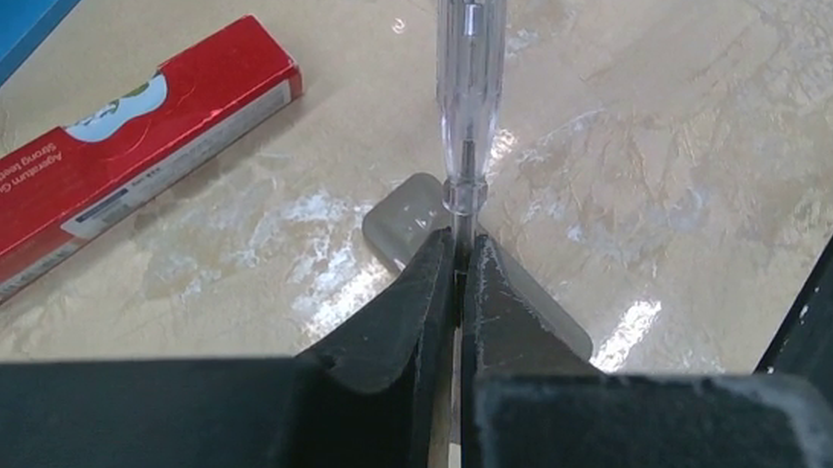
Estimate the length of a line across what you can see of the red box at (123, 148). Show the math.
Real span ~ 4.9 cm
Endpoints: (98, 112), (156, 196)
Span in pixels = sqrt((156 - 98)**2 + (196 - 112)**2) = 102 px
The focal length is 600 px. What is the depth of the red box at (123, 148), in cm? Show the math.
Distance = focal length * real span / span in pixels = 600 * 4.9 / 102 = 28.8 cm
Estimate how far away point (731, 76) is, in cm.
39.6
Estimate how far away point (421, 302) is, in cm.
9.9
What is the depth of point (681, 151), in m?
0.37
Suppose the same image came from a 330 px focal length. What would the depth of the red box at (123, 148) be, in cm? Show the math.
Distance = focal length * real span / span in pixels = 330 * 4.9 / 102 = 15.9 cm
